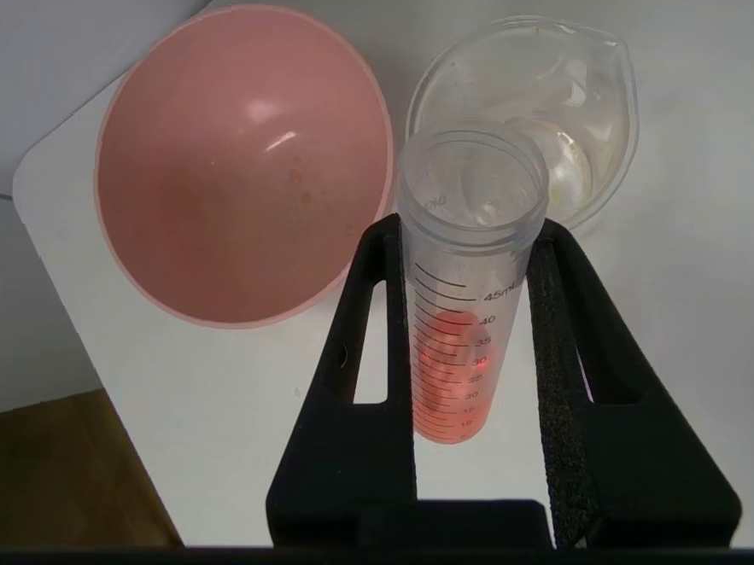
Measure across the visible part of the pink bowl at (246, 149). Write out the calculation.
Actual span ≈ 15.0 cm
Edge pixels: (155, 301), (329, 28)
Span in the image = sqrt((329 - 155)^2 + (301 - 28)^2) = 324 px
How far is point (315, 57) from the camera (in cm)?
27.2
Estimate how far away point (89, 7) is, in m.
0.30
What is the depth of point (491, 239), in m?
0.11
